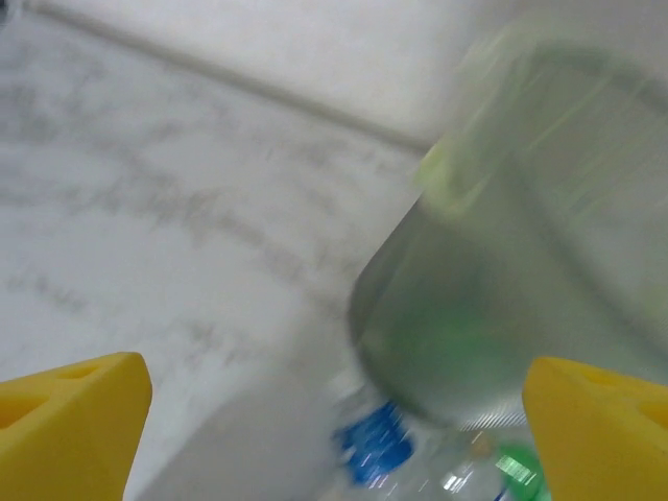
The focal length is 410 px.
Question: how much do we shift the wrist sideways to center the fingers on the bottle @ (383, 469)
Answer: From here, 38 mm right.

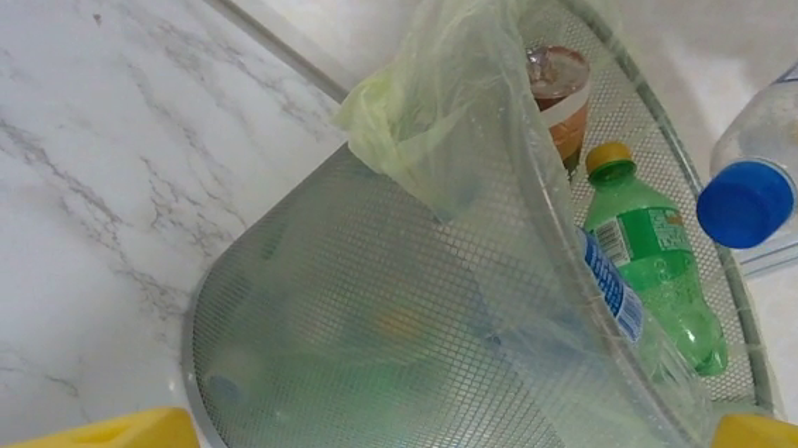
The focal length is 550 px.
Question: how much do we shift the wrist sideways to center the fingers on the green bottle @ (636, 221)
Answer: From here, 107 mm right.

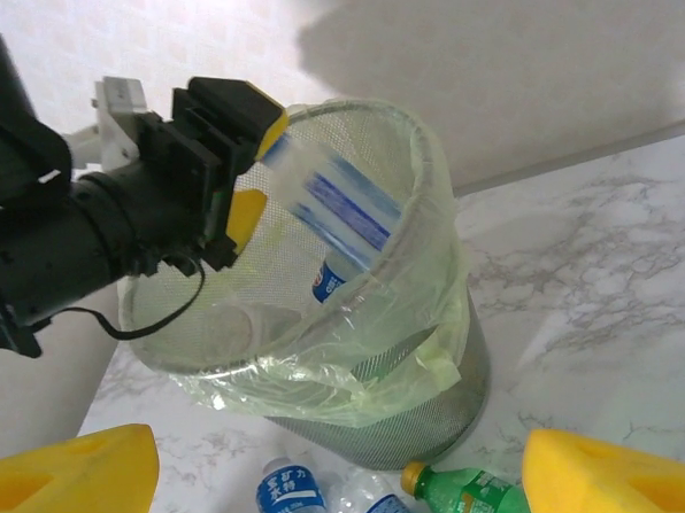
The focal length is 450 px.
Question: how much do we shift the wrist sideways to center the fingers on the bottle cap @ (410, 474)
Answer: From here, 64 mm right.

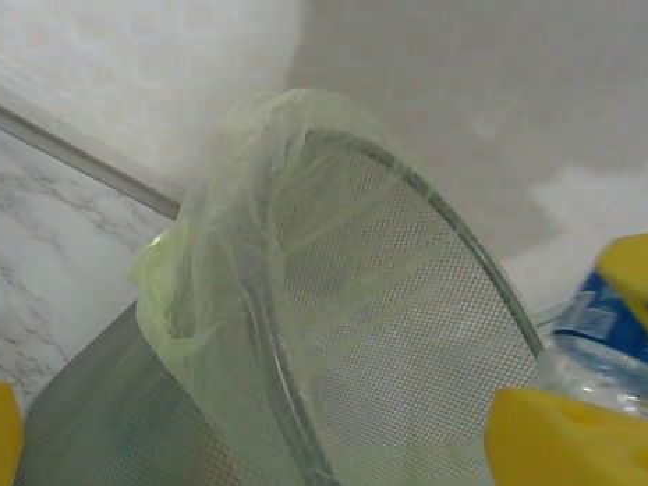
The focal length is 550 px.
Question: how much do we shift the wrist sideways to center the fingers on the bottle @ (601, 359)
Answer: From here, 138 mm right.

